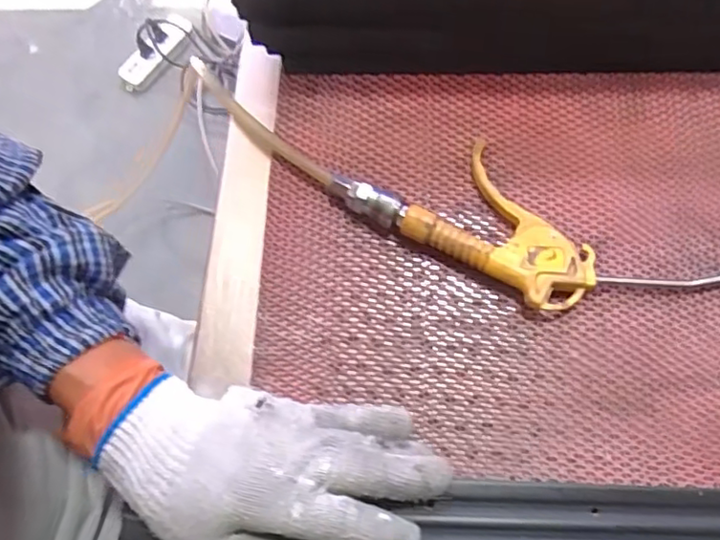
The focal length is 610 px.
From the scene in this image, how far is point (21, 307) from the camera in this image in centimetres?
32.6

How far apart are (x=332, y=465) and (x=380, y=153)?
216mm

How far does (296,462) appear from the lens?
31.8 cm

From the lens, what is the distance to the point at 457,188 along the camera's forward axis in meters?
0.416

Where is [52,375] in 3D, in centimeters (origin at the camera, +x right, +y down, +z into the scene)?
(-15.9, 5.5, 33.2)

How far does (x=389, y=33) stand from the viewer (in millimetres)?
410

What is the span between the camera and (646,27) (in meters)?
0.383

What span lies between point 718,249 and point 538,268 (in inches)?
4.99

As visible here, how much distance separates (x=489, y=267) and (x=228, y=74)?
108.9cm

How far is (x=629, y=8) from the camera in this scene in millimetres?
369

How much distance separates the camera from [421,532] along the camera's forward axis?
1.106 feet

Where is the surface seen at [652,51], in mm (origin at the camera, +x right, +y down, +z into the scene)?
(199, -149, 405)

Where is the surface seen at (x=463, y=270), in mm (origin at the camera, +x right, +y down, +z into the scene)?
(68, 1, 394)

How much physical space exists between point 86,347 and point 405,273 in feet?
0.626

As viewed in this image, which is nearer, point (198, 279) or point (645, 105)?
point (645, 105)

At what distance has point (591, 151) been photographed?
42.3 centimetres

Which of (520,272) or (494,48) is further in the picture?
(494,48)

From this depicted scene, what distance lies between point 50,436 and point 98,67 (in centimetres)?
113.5

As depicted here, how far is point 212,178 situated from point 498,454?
1033 millimetres

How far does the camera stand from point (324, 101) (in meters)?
0.435

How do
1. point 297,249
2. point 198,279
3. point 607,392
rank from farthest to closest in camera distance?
point 198,279, point 297,249, point 607,392

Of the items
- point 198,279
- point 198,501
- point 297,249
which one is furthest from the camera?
point 198,279
